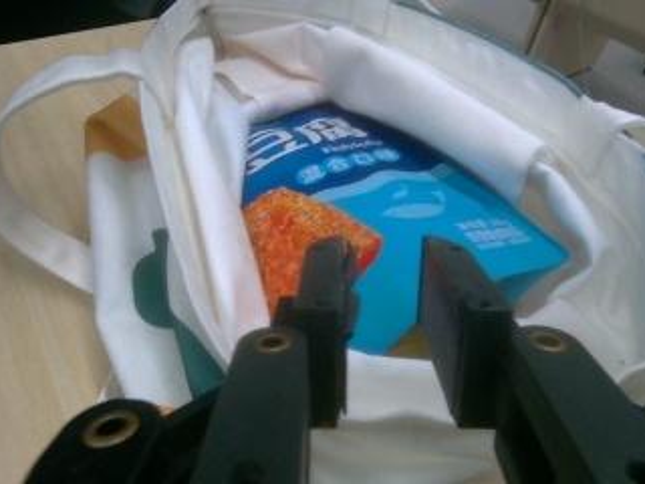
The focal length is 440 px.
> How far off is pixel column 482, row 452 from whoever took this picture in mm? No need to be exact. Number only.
139
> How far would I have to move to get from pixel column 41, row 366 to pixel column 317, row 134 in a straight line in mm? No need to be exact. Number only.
195
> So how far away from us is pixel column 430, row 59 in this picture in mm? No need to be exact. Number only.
266
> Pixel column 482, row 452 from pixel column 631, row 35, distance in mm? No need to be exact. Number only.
1962
